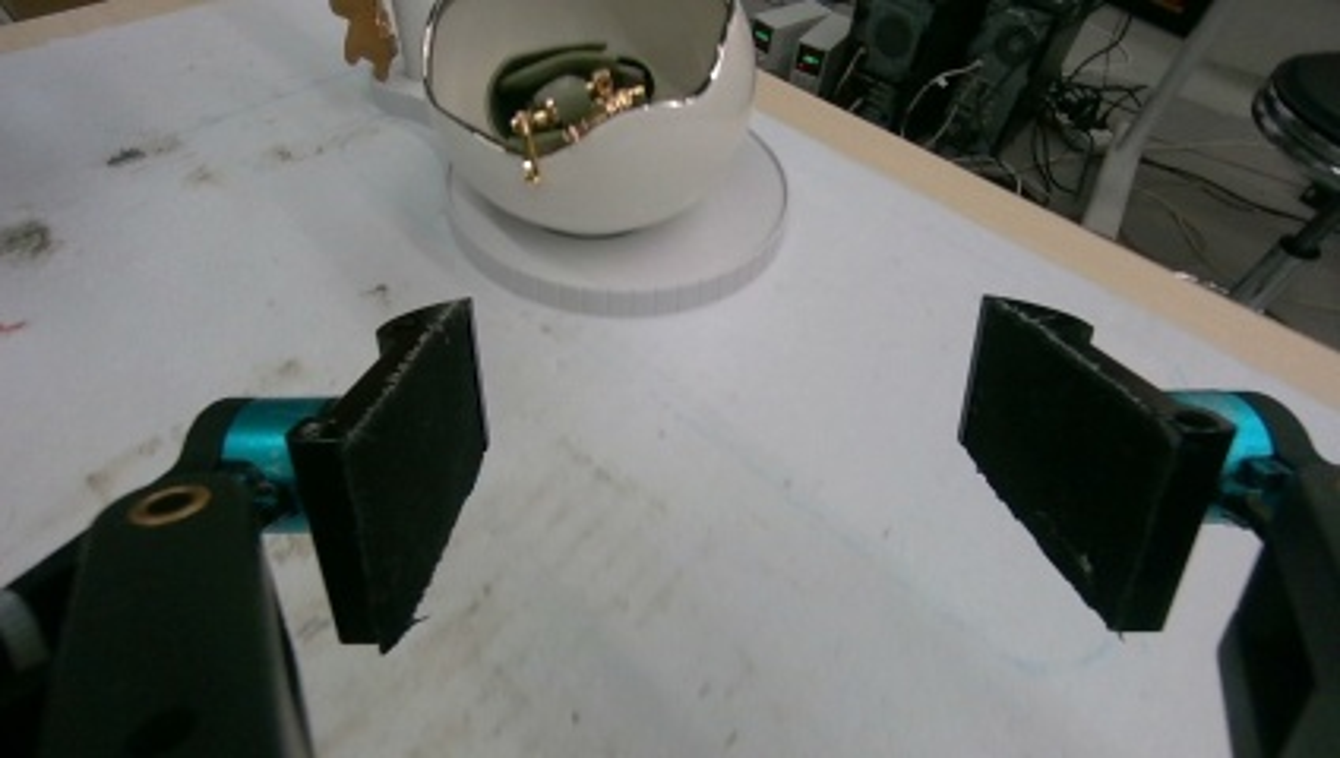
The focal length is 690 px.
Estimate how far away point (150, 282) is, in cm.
28.6
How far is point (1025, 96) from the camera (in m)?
1.487
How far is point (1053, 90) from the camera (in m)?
1.663
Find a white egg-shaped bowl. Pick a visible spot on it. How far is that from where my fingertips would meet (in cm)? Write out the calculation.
Where the fingertips would meet: at (723, 418), depth ~ 11.2 cm
White egg-shaped bowl: at (639, 168), depth ~ 25.6 cm
Forward = object depth - fingertip depth = 25.6 - 11.2 = 14.4 cm
Right of the fingertips ~ -2.0 cm
Down from the fingertips ~ -8.4 cm
Total distance = sqrt(forward**2 + right**2 + down**2) = sqrt(14.4**2 + (-2.0)**2 + (-8.4)**2) = 16.8 cm
